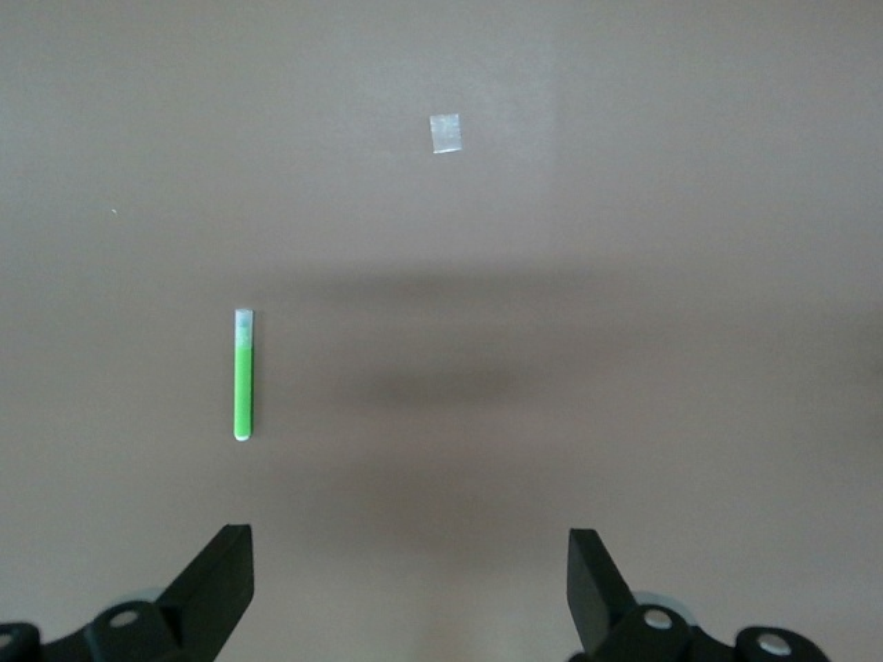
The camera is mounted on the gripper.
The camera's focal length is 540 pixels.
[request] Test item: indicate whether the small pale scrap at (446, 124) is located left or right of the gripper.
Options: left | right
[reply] right
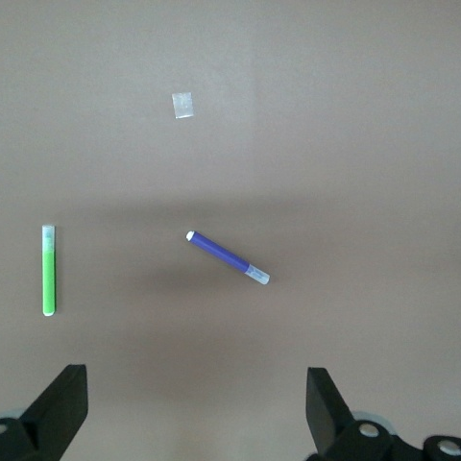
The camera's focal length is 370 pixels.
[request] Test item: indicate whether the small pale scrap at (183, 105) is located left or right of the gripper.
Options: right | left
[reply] left
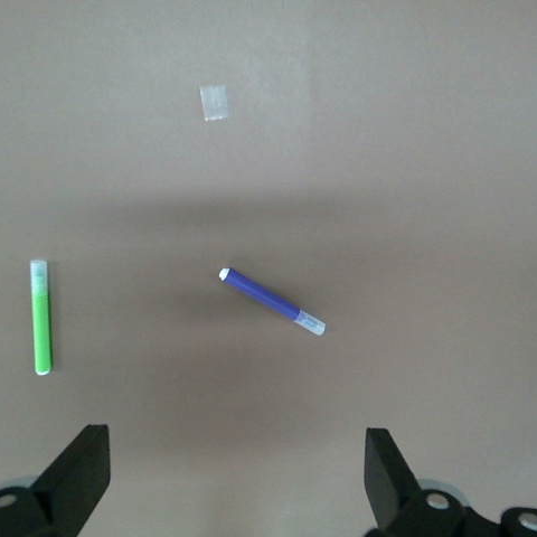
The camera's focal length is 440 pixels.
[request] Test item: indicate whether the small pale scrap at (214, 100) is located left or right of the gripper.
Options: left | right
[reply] left
